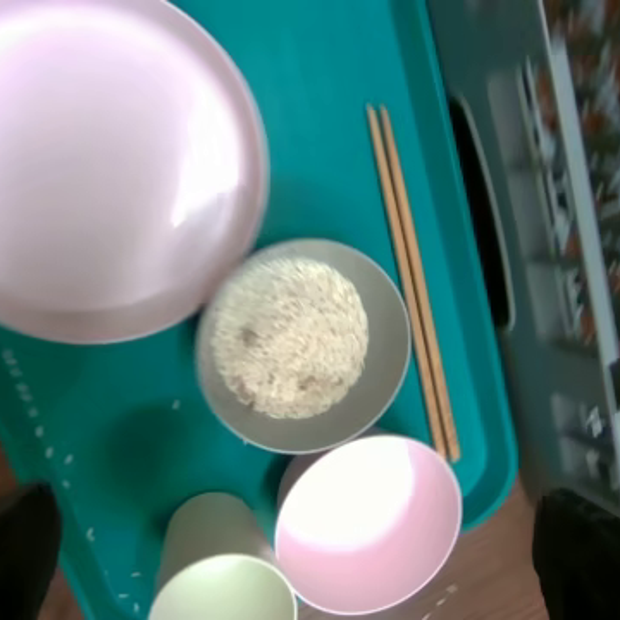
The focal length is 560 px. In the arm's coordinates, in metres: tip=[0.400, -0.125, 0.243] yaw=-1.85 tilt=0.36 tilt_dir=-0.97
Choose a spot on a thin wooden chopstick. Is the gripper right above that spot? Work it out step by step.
Thin wooden chopstick: at (372, 117)
Where the gripper would land: (203, 297)
Offset right in the picture ≈ 0.103 m
Offset up in the picture ≈ 0.103 m
Picture right, in the arm's axes = (cos(yaw), sin(yaw)) = (cos(-1.85), sin(-1.85)) = (-0.276, -0.961)
Picture up, in the arm's axes = (-sin(yaw), cos(yaw)) = (0.961, -0.276)
Move = offset right × picture right + offset up × picture up = 0.103 × (-0.276, -0.961) + 0.103 × (0.961, -0.276) = (0.071, -0.127) m
Goal = tip + move = (0.400, -0.125) + (0.071, -0.127) = (0.471, -0.252) m
Length of the move = √(0.071² + (-0.127)²) = 0.145 m
Lined up (within 0.02 m)? 0.145 ≥ 0.02, so no
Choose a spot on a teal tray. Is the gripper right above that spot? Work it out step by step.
Teal tray: at (100, 405)
Where the gripper would land: (203, 297)
Offset right in the picture ≈ -0.061 m
Offset up in the picture ≈ -0.065 m
Picture right, in the arm's axes = (cos(yaw), sin(yaw)) = (cos(-1.85), sin(-1.85)) = (-0.276, -0.961)
Picture up, in the arm's axes = (-sin(yaw), cos(yaw)) = (0.961, -0.276)
Move = offset right × picture right + offset up × picture up = -0.061 × (-0.276, -0.961) + (-0.065) × (0.961, -0.276) = (-0.046, 0.077) m
Goal = tip + move = (0.400, -0.125) + (-0.046, 0.077) = (0.354, -0.048) m
Length of the move = √((-0.046)² + 0.077²) = 0.090 m
Lined up (within 0.02 m)? 0.090 ≥ 0.02, so no
